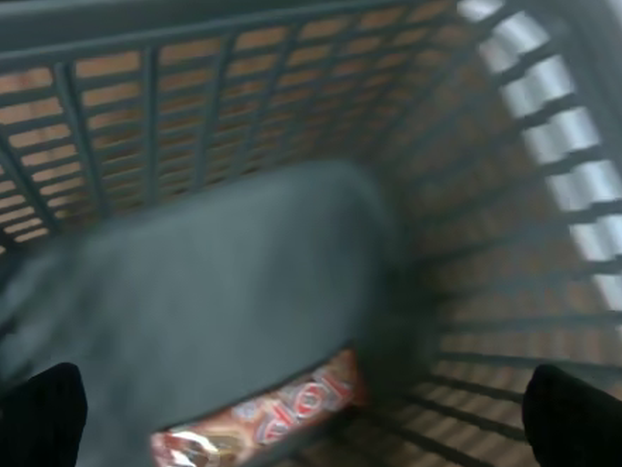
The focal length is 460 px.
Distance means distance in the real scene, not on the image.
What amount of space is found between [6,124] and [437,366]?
14.87 inches

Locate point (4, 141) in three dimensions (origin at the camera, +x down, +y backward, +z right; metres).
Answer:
(-0.043, -0.210, -0.144)

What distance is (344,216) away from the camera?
0.442 m

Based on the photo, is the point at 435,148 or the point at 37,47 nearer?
the point at 37,47

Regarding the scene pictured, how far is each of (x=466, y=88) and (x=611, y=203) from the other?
0.396 ft

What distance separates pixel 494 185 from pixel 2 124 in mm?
309

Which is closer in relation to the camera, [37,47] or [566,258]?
[37,47]

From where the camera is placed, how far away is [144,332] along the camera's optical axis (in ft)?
1.187

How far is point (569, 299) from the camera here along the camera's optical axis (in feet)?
1.040

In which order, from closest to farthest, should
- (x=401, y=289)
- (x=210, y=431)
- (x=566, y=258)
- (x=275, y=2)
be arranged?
(x=275, y=2)
(x=566, y=258)
(x=210, y=431)
(x=401, y=289)

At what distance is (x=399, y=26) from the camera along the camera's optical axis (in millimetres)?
260

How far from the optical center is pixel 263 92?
0.884 feet

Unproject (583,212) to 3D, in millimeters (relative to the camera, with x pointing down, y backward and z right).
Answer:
(-13, -288, 170)

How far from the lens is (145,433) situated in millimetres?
347

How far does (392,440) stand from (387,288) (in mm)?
140

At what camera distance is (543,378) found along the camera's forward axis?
0.296 ft

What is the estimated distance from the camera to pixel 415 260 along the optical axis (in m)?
0.444

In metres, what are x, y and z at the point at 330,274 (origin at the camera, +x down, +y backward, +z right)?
(0.038, -0.424, 0.018)

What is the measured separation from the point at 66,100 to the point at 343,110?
205mm

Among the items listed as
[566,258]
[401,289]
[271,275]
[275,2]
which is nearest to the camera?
[275,2]

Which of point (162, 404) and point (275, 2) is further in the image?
point (162, 404)

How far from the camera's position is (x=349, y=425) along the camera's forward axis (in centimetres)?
38.6

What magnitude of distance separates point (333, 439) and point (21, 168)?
29.7 cm
